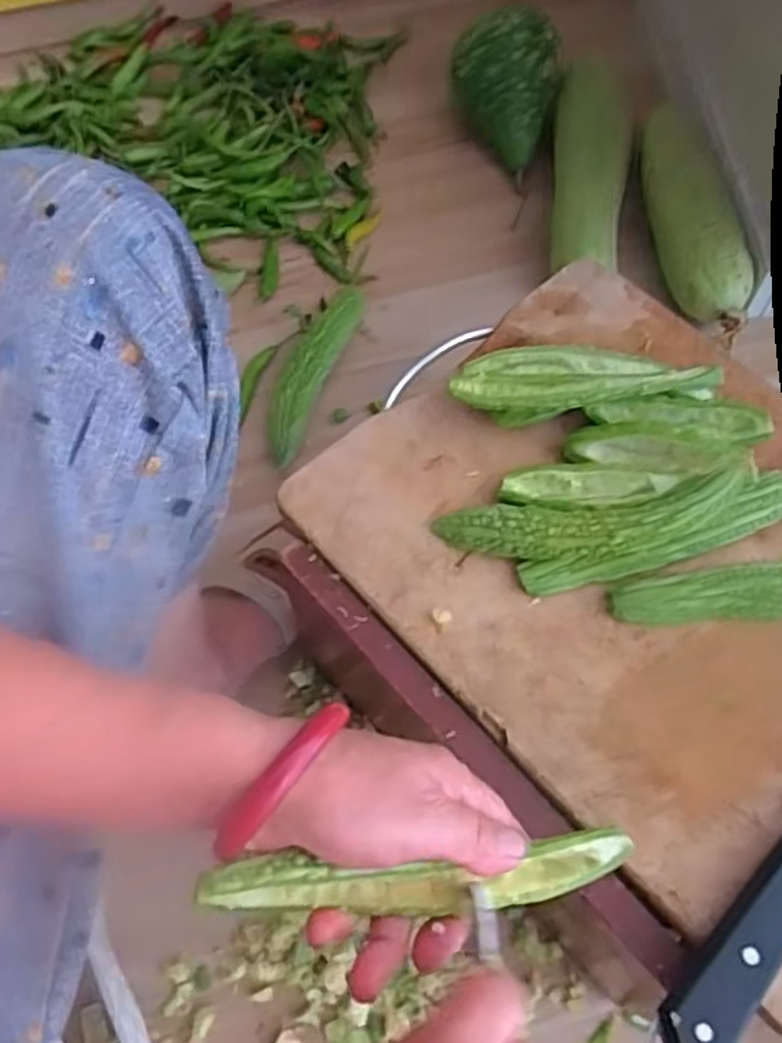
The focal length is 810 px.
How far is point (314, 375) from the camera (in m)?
0.80
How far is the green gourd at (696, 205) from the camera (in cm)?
85.7
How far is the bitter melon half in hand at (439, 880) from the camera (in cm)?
32.2
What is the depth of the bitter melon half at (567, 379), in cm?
51.3
